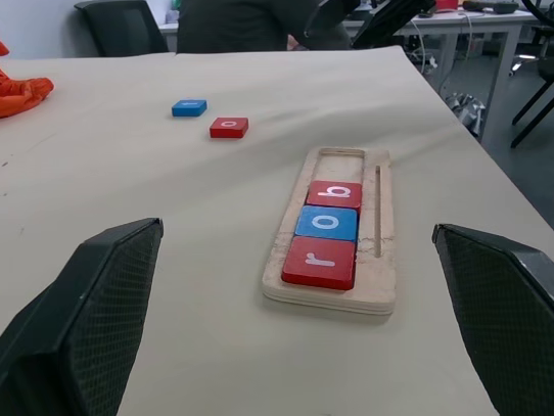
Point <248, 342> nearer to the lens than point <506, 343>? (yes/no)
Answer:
No.
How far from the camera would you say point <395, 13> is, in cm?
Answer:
~33.3 cm.
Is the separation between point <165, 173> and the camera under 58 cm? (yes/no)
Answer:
Yes.
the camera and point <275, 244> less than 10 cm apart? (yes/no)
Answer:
No.
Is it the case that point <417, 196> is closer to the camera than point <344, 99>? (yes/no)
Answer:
Yes.
